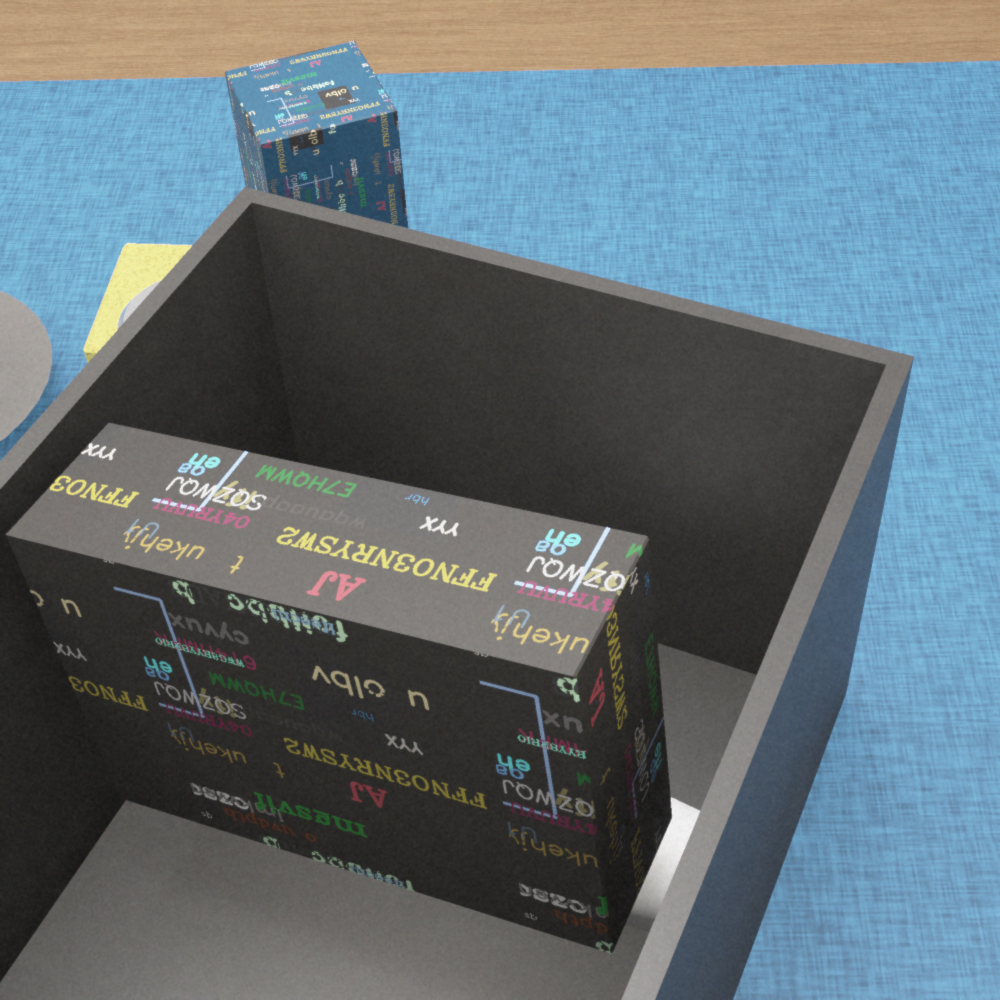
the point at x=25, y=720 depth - 66.6cm
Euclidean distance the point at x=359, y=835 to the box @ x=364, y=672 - 10.3cm
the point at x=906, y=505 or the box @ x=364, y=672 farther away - The point at x=906, y=505
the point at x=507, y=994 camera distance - 69.5cm
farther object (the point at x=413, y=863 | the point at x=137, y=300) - The point at x=137, y=300
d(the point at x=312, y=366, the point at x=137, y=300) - 12.5cm
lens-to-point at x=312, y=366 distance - 78.0cm
